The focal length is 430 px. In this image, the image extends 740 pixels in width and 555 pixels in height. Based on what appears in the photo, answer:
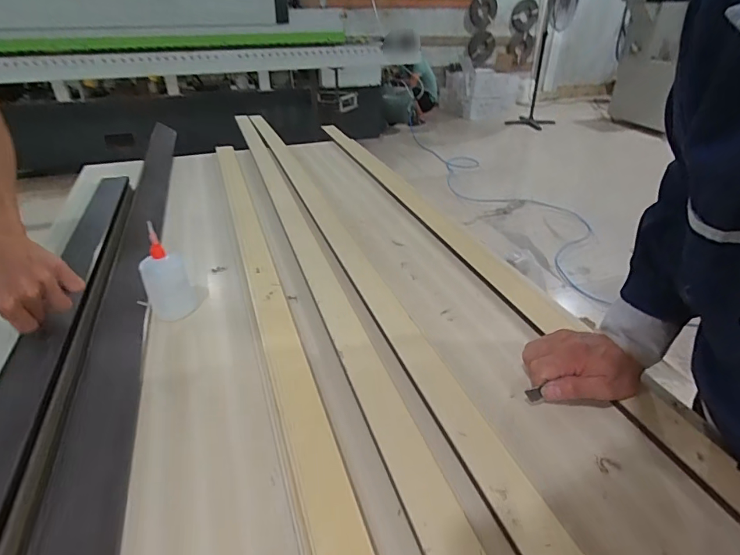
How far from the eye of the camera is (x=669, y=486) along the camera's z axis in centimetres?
39.9

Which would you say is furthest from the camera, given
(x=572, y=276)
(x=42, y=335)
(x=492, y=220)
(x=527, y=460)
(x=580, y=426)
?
(x=492, y=220)

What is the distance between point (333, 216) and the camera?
0.884 metres

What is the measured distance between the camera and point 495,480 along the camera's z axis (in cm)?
39.8

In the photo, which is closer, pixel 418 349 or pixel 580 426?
pixel 580 426

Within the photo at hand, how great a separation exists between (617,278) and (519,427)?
209.1 centimetres

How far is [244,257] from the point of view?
0.732 meters

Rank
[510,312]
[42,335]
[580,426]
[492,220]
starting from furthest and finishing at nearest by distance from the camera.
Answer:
[492,220] → [510,312] → [42,335] → [580,426]

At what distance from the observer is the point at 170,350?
55.3cm

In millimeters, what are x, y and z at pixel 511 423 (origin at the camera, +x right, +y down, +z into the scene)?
(149, 155, 459)

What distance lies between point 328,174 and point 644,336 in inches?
32.34

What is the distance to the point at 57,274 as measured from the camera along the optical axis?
503 mm

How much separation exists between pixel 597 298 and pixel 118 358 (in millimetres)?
2065

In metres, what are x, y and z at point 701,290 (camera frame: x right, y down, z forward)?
(0.228, 0.009, 0.298)

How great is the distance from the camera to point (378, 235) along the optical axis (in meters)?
0.831

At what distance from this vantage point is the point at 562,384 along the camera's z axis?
0.469 metres

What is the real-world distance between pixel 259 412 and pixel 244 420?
0.019 m

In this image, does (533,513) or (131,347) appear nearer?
(533,513)

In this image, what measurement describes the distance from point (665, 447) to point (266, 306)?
48.7cm

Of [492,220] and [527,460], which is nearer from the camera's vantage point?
[527,460]

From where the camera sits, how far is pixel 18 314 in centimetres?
47.8

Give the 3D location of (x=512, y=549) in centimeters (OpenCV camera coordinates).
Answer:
(12.1, 23.0, 36.8)

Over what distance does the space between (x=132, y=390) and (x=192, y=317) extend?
0.124 meters
